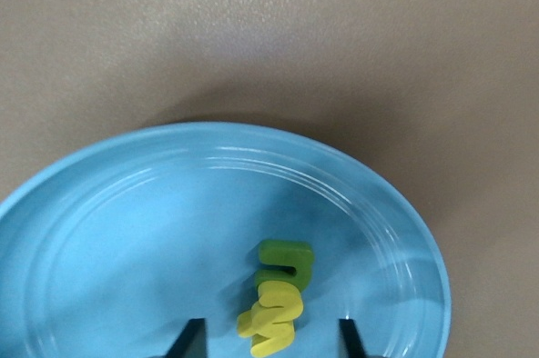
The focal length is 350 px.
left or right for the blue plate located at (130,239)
Confirmed: left.
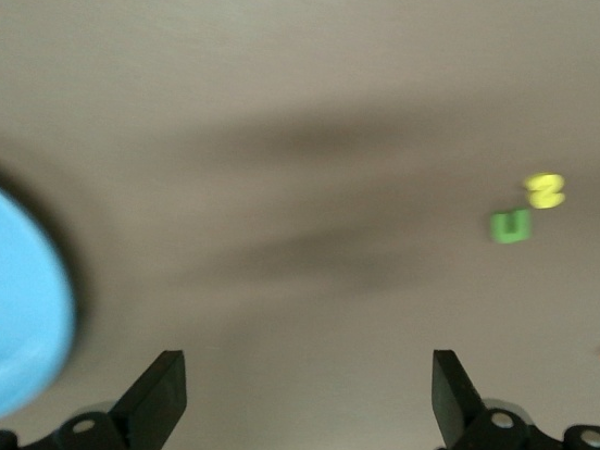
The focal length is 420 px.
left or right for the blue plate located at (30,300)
Confirmed: left.
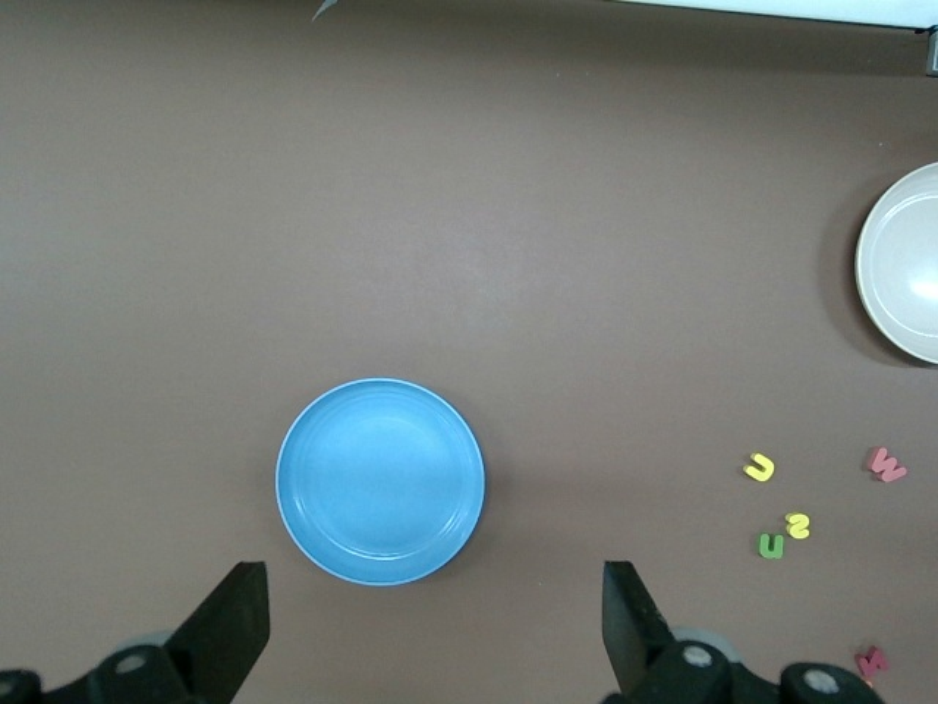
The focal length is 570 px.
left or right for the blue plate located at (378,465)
Confirmed: left.
